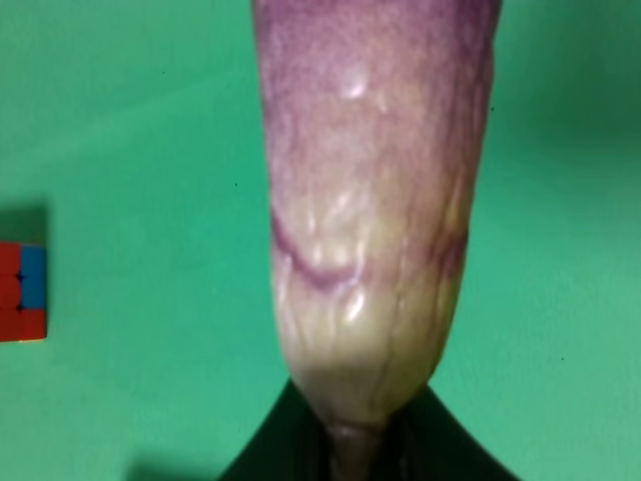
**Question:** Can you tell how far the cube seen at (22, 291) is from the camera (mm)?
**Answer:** Approximately 332mm.

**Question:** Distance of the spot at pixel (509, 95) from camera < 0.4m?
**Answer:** Yes.

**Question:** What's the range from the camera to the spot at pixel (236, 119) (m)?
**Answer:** Approximately 0.316m.

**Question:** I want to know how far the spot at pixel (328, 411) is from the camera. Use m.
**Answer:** Approximately 0.085m.

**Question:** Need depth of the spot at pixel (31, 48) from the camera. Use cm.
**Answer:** Approximately 36.2cm.

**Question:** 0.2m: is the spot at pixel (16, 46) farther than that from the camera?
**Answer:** Yes.

